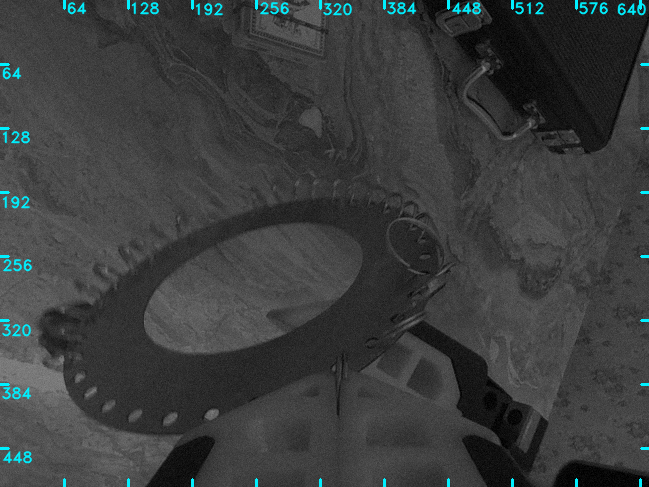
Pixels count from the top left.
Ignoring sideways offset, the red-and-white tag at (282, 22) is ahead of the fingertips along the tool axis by two hundred seven millimetres.
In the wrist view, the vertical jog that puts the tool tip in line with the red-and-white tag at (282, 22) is ninety millimetres up.
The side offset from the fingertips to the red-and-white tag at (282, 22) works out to thirty-two millimetres left.
